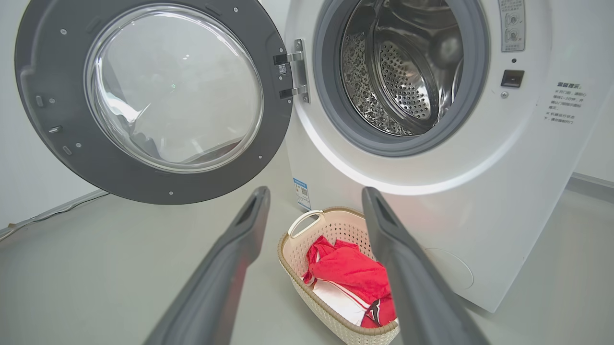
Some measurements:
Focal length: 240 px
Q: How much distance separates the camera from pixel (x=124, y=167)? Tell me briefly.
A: Roughly 0.431 m.
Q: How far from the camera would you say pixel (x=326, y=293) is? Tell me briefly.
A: 0.526 m, roughly.
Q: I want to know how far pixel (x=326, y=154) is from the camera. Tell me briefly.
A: That's 0.610 m.
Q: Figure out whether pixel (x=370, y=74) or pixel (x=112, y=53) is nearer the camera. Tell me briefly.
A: Pixel (x=112, y=53) is nearer the lens.
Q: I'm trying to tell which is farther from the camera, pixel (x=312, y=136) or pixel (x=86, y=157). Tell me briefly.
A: Probably pixel (x=312, y=136).
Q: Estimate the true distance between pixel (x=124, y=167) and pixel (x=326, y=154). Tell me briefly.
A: Somewhere around 0.435 m.
